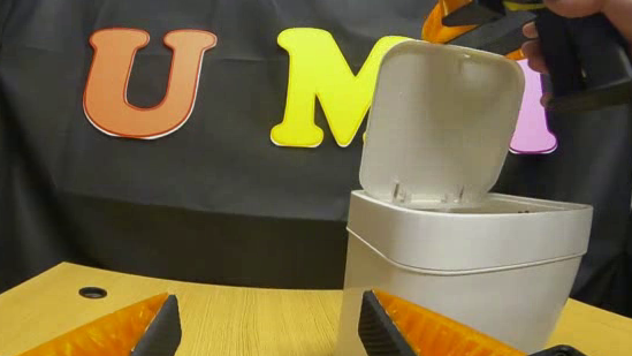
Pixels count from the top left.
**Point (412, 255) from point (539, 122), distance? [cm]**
76.4 centimeters.

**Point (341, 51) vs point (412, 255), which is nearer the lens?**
Point (412, 255).

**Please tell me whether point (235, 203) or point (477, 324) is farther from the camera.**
Point (235, 203).

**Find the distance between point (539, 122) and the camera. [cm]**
77.3 centimeters.

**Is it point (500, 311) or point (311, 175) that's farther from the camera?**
Point (311, 175).

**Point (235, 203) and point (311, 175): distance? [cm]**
16.4 centimeters.

